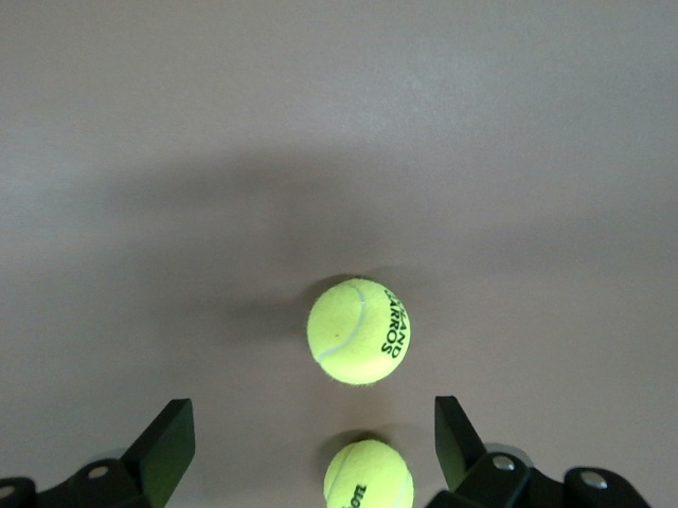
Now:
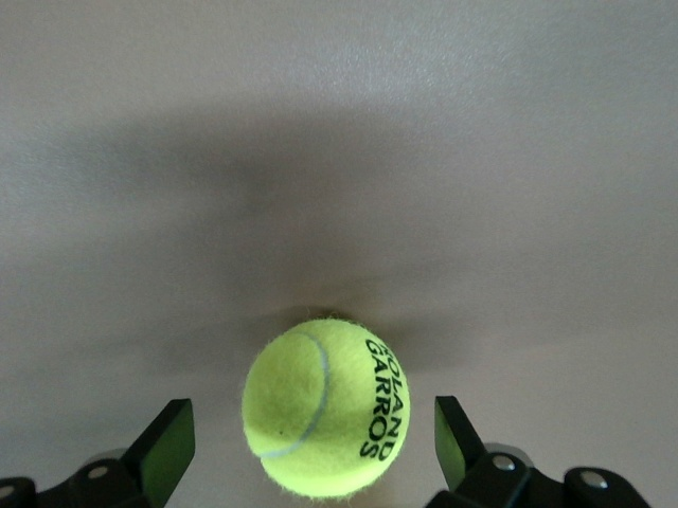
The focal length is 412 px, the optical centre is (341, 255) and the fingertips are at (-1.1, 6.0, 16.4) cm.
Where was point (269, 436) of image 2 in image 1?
[328, 339]
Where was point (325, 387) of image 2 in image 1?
[362, 311]
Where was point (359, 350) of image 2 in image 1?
[381, 293]
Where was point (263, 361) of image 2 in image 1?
[322, 300]
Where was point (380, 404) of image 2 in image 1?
[393, 323]
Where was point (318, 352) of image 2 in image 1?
[357, 293]
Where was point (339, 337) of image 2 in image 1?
[369, 286]
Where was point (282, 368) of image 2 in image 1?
[336, 302]
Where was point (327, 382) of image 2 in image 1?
[363, 308]
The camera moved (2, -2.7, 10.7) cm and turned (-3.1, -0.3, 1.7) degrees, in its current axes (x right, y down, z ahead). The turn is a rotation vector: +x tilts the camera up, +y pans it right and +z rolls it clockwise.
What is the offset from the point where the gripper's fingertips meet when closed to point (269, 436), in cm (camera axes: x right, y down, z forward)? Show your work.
Match in image 1: (328, 339)
Lens distortion: small
Without the rotation = (328, 339) rotated by (3.1, 0.3, -1.7) degrees = (332, 316)
Parallax in y = 316 - 436 = -120 px
Pixels from centre = 316 - 255 = 61 px
Depth = (focal length * move down - pixels from centre * move ahead) / parallax = (412 * (-2.7) - 61 * 10.7) / (-120) = (-1112.4 - 652.7) / (-120) = -1765.1 / (-120) = 14.7 cm
Right of the camera = (x - centre x) * depth / focal length = (269 - 341) * 14.7 / 412 = -2.6 cm
Down from the camera = (y - centre y) * depth / focal length = (436 - 255) * 14.7 / 412 = 6.5 cm
Offset = (right, down, depth) - fingertips = (-2.6, 6.5, 14.7) - (-1.1, 6.0, 16.4) = (-1.5, 0.5, -1.7) cm
If I closed now, would that point be between the fingertips? yes
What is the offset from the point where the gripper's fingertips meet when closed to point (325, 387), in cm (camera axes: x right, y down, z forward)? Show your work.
Match in image 1: (362, 311)
Lens distortion: small
Without the rotation = (362, 311) rotated by (3.1, 0.3, -1.7) degrees = (365, 288)
Parallax in y = 288 - 387 = -99 px
Pixels from centre = 288 - 255 = 33 px
Depth = (focal length * move down - pixels from centre * move ahead) / parallax = (412 * (-2.7) - 33 * 10.7) / (-99) = (-1112.4 - 353.1) / (-99) = -1465.5 / (-99) = 14.8 cm
Right of the camera = (x - centre x) * depth / focal length = (325 - 341) * 14.8 / 412 = -0.6 cm
Down from the camera = (y - centre y) * depth / focal length = (387 - 255) * 14.8 / 412 = 4.7 cm
Offset = (right, down, depth) - fingertips = (-0.6, 4.7, 14.8) - (-1.1, 6.0, 16.4) = (0.5, -1.3, -1.6) cm
If I closed now, would that point be between the fingertips? maybe
